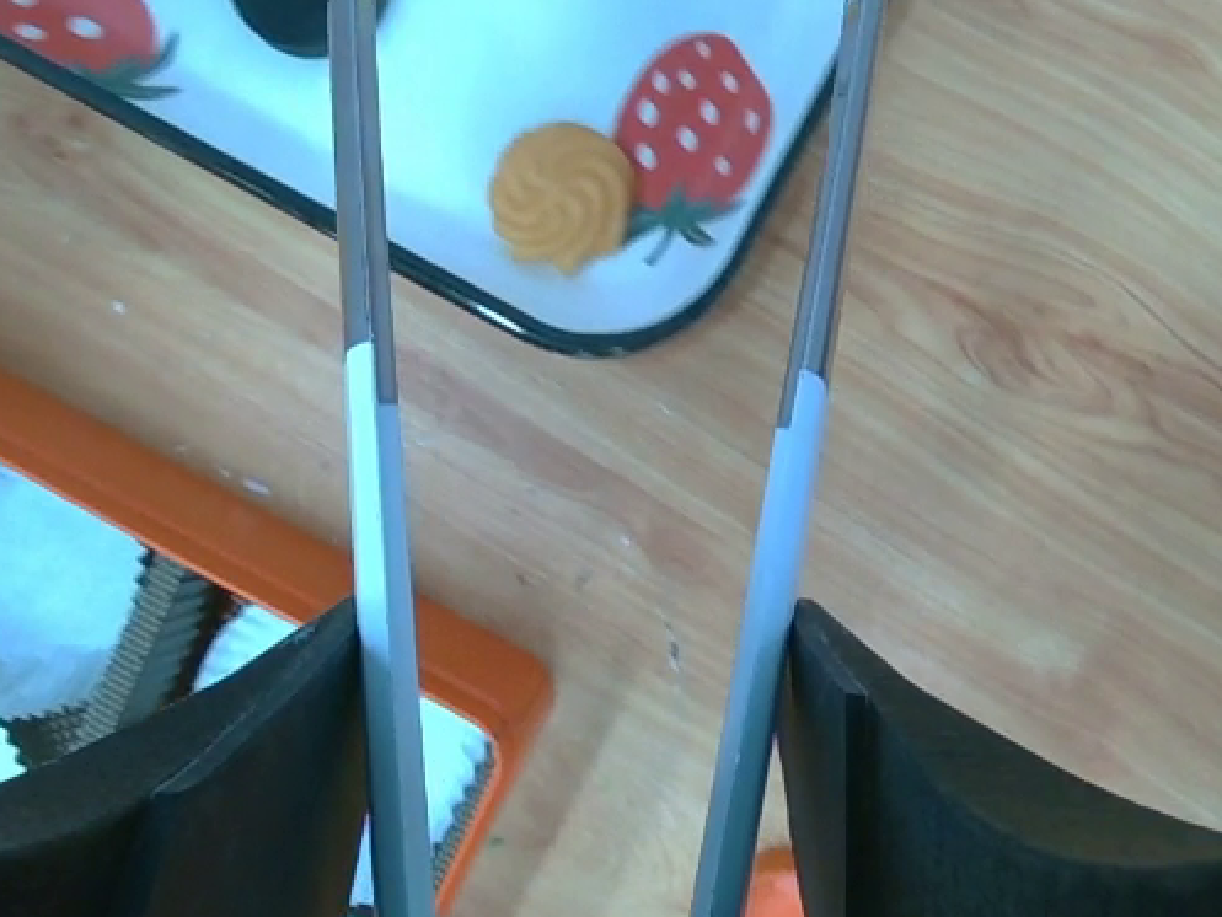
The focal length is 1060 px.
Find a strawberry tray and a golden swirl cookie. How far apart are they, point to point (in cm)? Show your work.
Strawberry tray: at (628, 18), depth ≈ 29.8 cm
Golden swirl cookie: at (564, 173), depth ≈ 29.6 cm
Offset in the image plane ≈ 4.8 cm
Depth offset = 29.8 − 29.6 = 0.2 cm
Distance = √(offset in the image plane² + depth offset²) = √(4.8² + 0.2²) = 4.8 cm
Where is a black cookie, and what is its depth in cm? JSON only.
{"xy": [274, 1], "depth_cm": 30.4}
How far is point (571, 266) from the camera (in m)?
0.300
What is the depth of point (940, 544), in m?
0.304
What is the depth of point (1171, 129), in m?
0.288
